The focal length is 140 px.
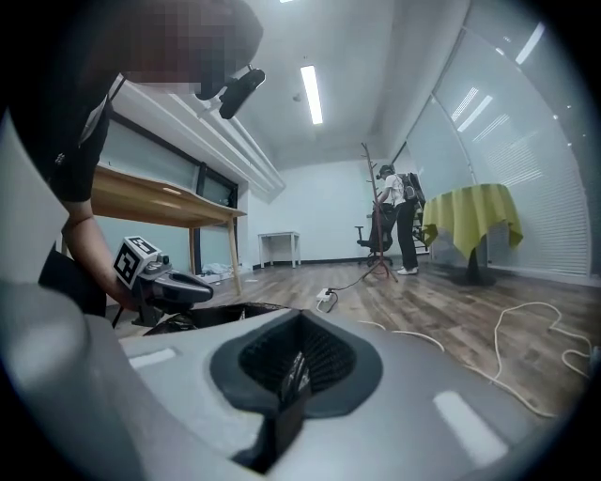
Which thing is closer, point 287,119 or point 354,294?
point 354,294

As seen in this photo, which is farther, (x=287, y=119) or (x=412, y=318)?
(x=287, y=119)

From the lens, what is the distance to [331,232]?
327.3cm

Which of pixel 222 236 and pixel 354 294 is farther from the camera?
pixel 222 236

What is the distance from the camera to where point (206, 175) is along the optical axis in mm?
2022

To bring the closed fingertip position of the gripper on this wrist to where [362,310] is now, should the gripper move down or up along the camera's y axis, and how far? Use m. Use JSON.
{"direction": "down", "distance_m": 0.361}

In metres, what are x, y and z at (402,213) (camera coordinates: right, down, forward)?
(1.299, -0.346, 1.584)

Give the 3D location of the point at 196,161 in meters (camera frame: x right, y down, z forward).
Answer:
(-1.654, -1.255, 1.757)

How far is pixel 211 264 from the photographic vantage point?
2023mm

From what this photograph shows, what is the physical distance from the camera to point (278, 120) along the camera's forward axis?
269.5 centimetres

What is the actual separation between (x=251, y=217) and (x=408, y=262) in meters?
2.83

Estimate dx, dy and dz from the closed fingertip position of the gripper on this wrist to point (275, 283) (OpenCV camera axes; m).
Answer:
(-0.300, 0.452, 1.510)

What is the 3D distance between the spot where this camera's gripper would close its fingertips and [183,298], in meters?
0.22

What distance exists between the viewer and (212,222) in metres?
1.19

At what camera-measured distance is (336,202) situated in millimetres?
3284

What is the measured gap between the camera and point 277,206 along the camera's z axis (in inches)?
143.21

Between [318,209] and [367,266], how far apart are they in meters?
1.74

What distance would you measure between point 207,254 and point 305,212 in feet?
7.67

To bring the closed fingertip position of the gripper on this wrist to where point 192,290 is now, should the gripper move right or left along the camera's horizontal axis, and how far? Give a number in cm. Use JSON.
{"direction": "left", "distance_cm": 18.0}

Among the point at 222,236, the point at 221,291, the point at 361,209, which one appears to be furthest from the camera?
the point at 361,209

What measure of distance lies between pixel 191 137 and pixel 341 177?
315.0 centimetres

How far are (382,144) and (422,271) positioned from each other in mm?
3465

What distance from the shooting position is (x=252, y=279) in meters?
1.87

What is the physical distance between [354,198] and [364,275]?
2240 mm

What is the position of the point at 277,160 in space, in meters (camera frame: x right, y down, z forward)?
(-0.700, -2.335, 3.754)

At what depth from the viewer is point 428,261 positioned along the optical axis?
1.99m

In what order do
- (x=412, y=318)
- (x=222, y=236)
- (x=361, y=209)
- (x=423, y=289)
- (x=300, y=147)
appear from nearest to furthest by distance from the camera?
(x=412, y=318), (x=423, y=289), (x=222, y=236), (x=361, y=209), (x=300, y=147)
